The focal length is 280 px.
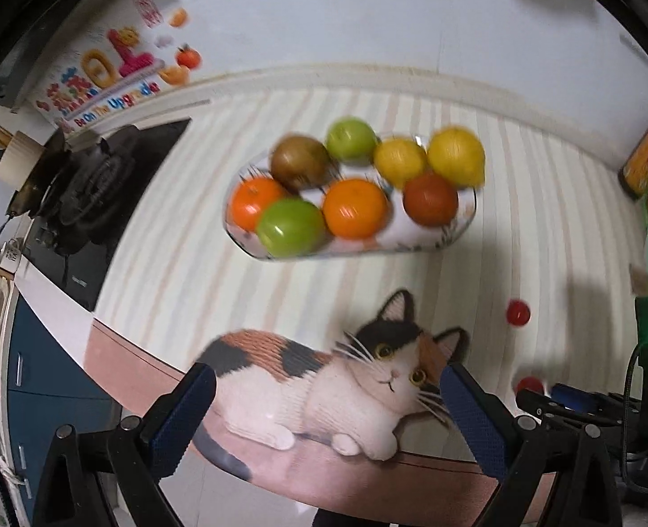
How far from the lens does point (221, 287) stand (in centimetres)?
29.1

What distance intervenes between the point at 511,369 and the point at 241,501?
118.1 centimetres

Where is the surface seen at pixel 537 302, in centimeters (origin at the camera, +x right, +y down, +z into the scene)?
(22.7, 3.6, 22.5)

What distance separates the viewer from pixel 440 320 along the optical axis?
239mm

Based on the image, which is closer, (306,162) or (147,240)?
(306,162)

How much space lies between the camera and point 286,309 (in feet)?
0.881

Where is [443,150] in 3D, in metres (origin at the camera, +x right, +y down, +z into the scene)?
(0.112, -0.109, 0.228)

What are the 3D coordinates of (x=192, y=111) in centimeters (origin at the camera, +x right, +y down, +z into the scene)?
(-27.0, -32.1, 46.0)

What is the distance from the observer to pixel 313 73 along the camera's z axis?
380 mm

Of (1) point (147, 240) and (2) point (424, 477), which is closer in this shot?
(2) point (424, 477)

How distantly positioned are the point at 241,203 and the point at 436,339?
0.753 feet

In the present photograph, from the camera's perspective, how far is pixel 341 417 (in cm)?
22.0

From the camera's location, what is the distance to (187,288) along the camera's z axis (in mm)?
299

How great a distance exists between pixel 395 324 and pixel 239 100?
0.472 metres

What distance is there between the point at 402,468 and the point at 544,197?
1.189 feet

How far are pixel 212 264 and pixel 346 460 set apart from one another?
0.255 m

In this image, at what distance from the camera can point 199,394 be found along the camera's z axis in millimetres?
88

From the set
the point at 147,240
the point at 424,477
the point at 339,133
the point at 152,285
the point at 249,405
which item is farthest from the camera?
the point at 147,240

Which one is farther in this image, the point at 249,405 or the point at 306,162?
the point at 306,162

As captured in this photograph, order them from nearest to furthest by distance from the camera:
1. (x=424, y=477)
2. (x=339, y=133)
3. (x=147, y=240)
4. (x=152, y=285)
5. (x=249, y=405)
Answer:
(x=424, y=477), (x=249, y=405), (x=339, y=133), (x=152, y=285), (x=147, y=240)

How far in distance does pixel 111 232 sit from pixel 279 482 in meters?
0.453

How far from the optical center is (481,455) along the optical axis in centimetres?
6.1

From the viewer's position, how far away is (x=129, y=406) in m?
0.252
